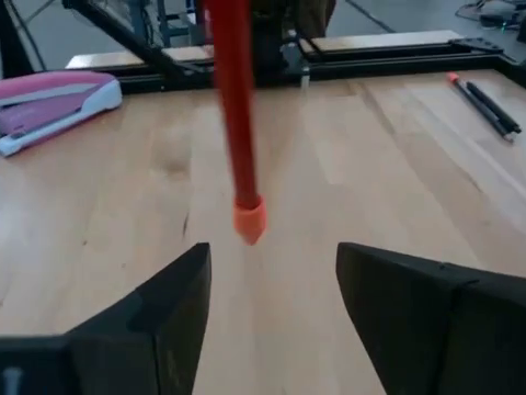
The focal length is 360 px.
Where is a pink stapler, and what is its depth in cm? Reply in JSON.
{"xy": [43, 102], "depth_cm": 42.9}
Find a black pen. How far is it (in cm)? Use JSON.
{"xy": [454, 78], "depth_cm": 53.1}
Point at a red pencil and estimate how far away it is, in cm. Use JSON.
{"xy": [228, 78], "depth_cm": 7.2}
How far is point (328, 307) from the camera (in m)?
0.262
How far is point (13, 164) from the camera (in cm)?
41.0
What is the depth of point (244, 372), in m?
0.229
